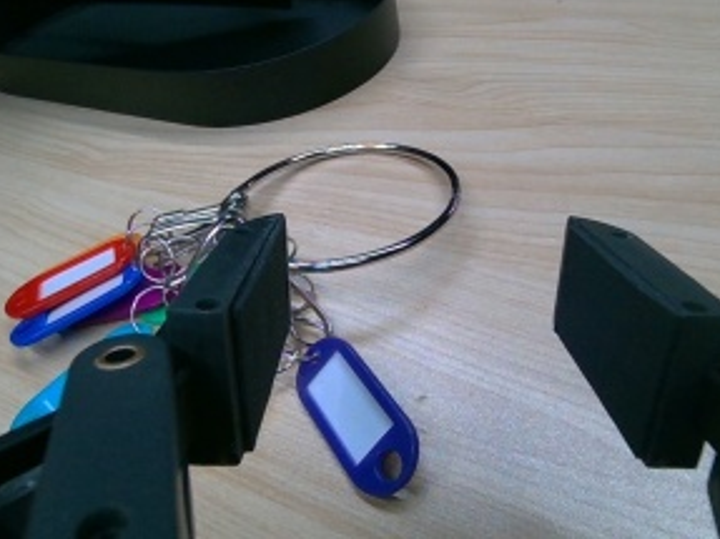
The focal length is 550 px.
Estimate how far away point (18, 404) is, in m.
0.17
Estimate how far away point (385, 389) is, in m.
0.14
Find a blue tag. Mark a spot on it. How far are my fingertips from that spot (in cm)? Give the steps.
Where the fingertips would meet: pixel (423, 269), depth ≈ 11.2 cm
Blue tag: pixel (365, 424), depth ≈ 13.9 cm
Ahead = object depth − fingertip depth = 13.9 − 11.2 = 2.7 cm
Right of the fingertips ≈ -1.3 cm
Down from the fingertips ≈ 4.1 cm
Total distance = √(ahead² + right² + down²) = √(2.7² + (-1.3)² + 4.1²) = 5.1 cm
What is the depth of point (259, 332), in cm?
8.2
